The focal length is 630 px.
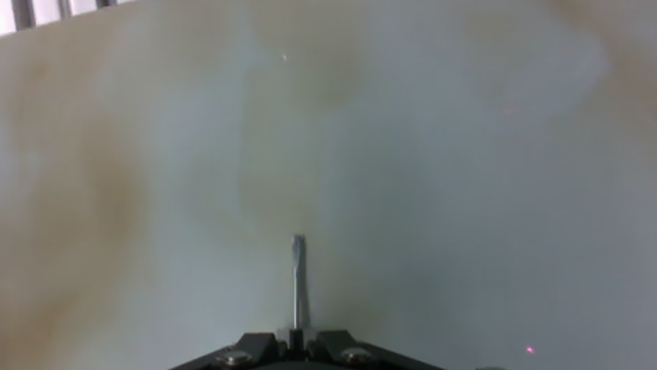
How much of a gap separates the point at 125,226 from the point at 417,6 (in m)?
0.165

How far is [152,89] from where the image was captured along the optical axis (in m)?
0.286

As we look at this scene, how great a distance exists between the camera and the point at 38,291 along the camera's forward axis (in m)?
0.273

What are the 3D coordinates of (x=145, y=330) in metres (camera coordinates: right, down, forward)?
(-0.079, 0.062, 0.269)

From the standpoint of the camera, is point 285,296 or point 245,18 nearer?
point 285,296

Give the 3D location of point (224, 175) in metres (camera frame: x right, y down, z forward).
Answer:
(-0.047, -0.004, 0.279)

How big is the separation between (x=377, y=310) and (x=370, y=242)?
0.094 ft

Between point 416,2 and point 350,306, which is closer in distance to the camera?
point 350,306

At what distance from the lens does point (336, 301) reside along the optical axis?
26.9 cm

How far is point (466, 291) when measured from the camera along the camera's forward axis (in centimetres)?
26.7

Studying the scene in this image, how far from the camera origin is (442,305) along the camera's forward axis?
0.875ft

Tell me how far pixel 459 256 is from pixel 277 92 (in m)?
0.108

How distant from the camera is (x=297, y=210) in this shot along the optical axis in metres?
0.275

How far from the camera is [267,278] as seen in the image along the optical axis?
0.889 ft

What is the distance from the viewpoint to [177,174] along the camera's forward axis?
279 mm

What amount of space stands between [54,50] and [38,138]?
42mm

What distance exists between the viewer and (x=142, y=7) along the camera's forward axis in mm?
292

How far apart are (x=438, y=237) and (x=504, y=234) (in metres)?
0.028

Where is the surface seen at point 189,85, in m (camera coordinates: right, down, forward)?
(-0.064, -0.046, 0.286)

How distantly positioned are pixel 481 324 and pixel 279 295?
85 millimetres
